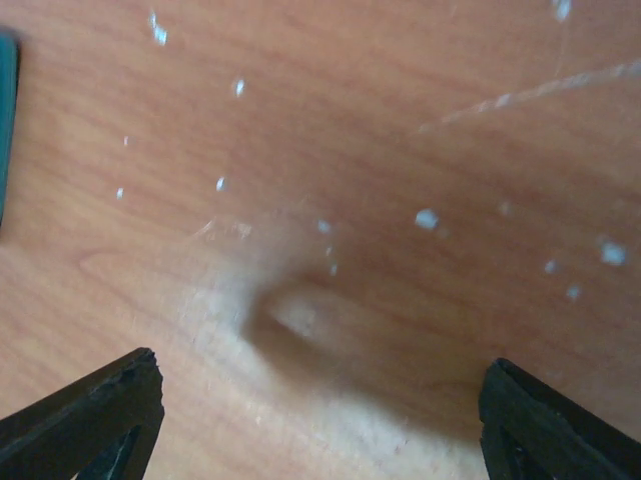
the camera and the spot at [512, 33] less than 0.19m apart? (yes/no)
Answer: Yes
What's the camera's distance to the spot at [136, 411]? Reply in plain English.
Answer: Looking through the camera, the spot at [136, 411] is about 0.085m away.
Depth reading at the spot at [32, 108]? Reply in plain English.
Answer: The estimated depth of the spot at [32, 108] from the camera is 0.134m.
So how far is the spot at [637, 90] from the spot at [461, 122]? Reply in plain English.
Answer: The spot at [637, 90] and the spot at [461, 122] are 0.036m apart.
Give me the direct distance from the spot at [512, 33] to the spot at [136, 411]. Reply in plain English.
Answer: The direct distance between the spot at [512, 33] and the spot at [136, 411] works out to 0.119m.
